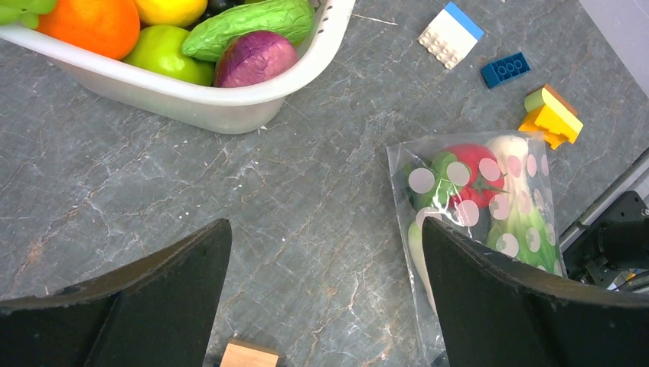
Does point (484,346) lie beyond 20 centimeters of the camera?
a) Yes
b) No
b) No
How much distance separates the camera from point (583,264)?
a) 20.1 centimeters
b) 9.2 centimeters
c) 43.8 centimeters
c) 43.8 centimeters
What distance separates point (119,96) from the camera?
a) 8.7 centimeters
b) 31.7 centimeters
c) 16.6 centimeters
b) 31.7 centimeters
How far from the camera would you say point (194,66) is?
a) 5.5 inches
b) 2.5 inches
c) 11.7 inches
c) 11.7 inches
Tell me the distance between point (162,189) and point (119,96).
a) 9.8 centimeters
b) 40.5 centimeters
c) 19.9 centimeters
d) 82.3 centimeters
a) 9.8 centimeters
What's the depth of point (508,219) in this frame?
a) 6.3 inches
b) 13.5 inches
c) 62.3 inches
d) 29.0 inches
b) 13.5 inches
